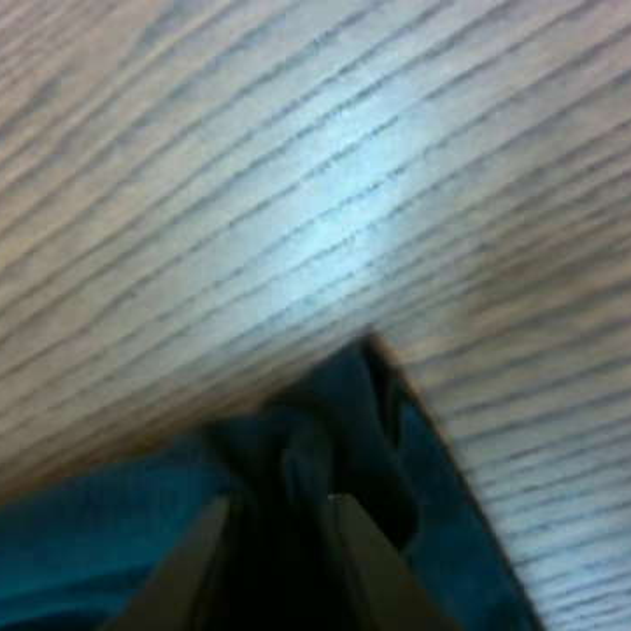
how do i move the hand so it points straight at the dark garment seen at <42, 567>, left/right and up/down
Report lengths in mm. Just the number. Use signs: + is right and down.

[-83, 91]

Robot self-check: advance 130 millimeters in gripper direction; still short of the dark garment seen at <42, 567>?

Nope

